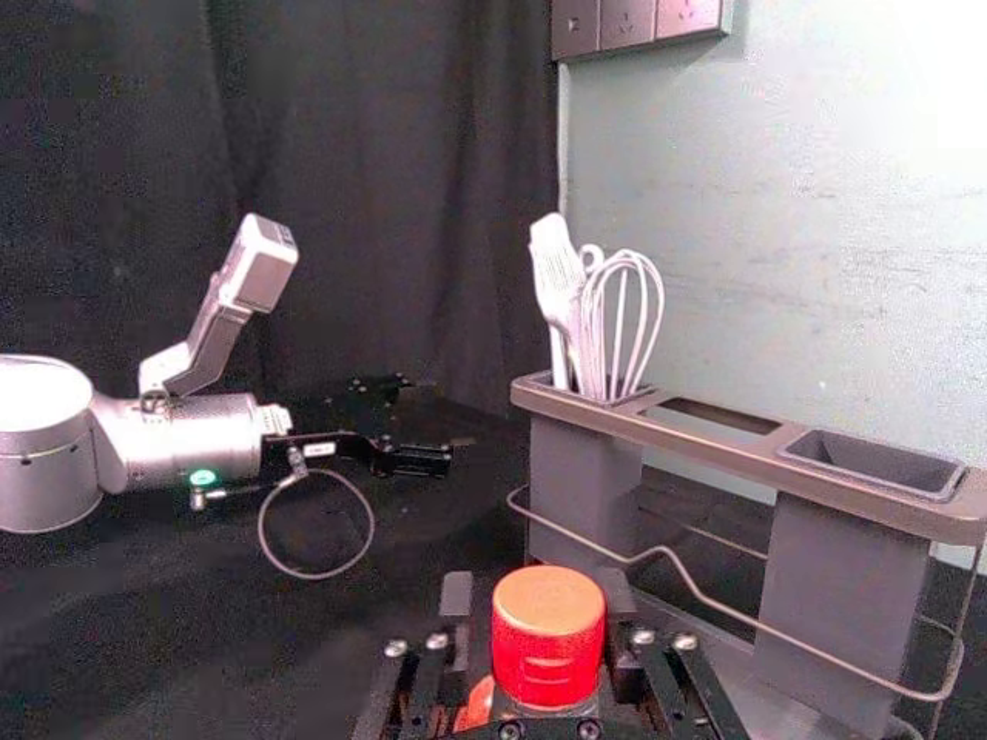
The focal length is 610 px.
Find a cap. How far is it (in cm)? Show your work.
Position in the image: (549, 609)
Edges: (547, 566), (547, 706)
Apparent size = 706 - 566 = 140 px
True size ≈ 3.0 cm
Depth = focal length * true size / apparent size = 610 * 3.0 / 140 = 13.1 cm
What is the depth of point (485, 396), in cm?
103.7
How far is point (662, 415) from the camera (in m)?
0.335
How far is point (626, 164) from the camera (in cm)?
90.4
